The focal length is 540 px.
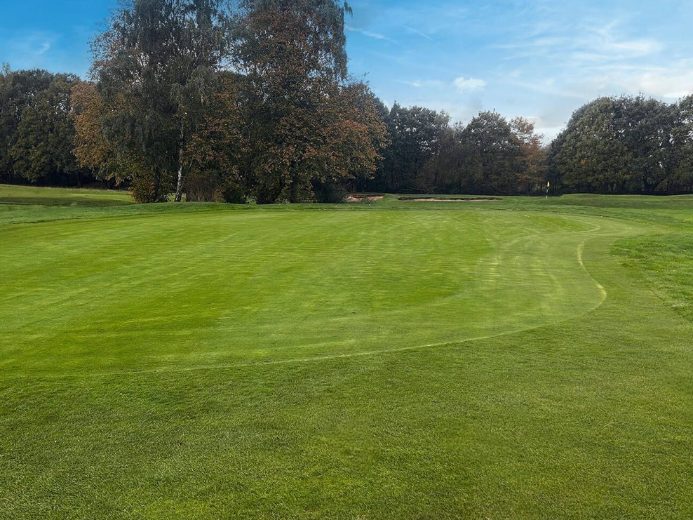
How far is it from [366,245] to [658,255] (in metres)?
6.70

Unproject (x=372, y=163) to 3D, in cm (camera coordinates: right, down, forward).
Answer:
(203, -803, 4553)

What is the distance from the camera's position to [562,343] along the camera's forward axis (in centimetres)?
613

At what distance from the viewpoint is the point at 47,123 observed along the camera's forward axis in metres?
60.6

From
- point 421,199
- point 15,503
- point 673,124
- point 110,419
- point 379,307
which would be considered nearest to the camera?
point 15,503

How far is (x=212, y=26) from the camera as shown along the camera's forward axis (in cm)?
3697

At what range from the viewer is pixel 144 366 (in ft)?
16.4

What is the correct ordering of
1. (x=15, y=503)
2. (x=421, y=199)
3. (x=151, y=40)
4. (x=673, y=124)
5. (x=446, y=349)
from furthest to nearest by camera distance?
(x=673, y=124) → (x=421, y=199) → (x=151, y=40) → (x=446, y=349) → (x=15, y=503)

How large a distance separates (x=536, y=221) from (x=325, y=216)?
8873mm

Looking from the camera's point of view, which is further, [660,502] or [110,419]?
[110,419]

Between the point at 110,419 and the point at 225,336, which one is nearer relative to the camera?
the point at 110,419

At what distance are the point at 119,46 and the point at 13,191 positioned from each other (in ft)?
70.6

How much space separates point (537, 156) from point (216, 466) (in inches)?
3075

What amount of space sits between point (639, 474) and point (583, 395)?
129 cm

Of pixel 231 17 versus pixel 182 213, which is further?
pixel 231 17

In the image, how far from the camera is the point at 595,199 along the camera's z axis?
50374 millimetres

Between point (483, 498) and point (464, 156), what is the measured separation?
73.1 m

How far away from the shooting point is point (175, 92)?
33.7 meters

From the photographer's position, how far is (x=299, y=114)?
38911 mm

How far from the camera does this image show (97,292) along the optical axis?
791 centimetres

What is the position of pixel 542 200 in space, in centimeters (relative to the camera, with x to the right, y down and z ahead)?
(1724, -527, 4990)

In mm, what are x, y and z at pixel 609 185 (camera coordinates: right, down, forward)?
(31392, -8896, 68251)

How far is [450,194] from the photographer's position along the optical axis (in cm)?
6906
